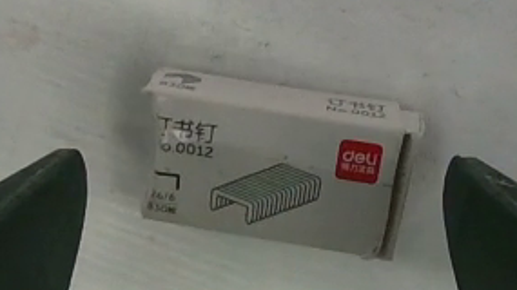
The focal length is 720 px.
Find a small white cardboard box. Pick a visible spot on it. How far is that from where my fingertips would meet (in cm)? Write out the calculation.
Where the fingertips would meet: pixel (263, 169), depth ~ 14.9 cm
Small white cardboard box: pixel (263, 162), depth ~ 14.4 cm
Ahead = object depth - fingertip depth = 14.4 - 14.9 = -0.5 cm
Right of the fingertips ~ 0.0 cm
Down from the fingertips ~ -0.2 cm
Straight-line distance = sqrt(ahead**2 + right**2 + down**2) = sqrt((-0.5)**2 + 0.0**2 + (-0.2)**2) = 0.5 cm
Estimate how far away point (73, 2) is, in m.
0.154
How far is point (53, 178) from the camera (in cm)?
12.6
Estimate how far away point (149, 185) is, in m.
0.150
